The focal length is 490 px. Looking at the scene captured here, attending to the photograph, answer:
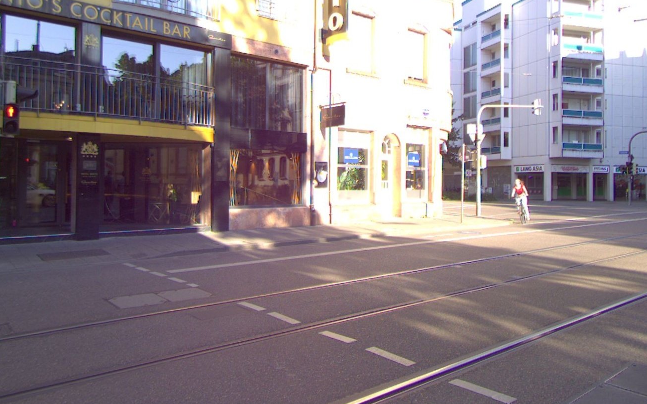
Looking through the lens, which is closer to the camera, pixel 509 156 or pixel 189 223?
pixel 189 223

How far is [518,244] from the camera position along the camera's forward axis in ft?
38.1

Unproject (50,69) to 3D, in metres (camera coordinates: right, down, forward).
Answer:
(-6.33, -2.95, 10.88)

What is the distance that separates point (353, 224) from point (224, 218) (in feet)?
13.3

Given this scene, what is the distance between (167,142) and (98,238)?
5.97 meters

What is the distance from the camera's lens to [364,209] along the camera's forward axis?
57.6ft

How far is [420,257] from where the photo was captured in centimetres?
955

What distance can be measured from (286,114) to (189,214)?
433 cm

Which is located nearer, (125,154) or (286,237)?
(286,237)

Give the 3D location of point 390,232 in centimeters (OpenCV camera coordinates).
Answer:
(191, 81, 1414)

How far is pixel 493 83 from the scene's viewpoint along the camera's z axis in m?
50.3

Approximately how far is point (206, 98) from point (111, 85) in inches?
99.4

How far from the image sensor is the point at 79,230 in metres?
11.1

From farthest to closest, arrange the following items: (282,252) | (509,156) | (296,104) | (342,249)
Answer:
(509,156), (296,104), (342,249), (282,252)

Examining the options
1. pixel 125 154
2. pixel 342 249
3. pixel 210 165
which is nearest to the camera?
pixel 342 249

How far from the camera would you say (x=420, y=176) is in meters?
20.3

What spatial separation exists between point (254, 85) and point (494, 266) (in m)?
8.90

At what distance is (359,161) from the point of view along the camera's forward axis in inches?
700

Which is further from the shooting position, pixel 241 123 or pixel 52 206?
pixel 241 123

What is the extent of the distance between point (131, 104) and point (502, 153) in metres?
42.4

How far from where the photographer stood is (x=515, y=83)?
1861 inches

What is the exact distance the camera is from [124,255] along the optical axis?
9567mm

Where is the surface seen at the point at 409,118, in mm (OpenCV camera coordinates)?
(3324, -3122, 19019)
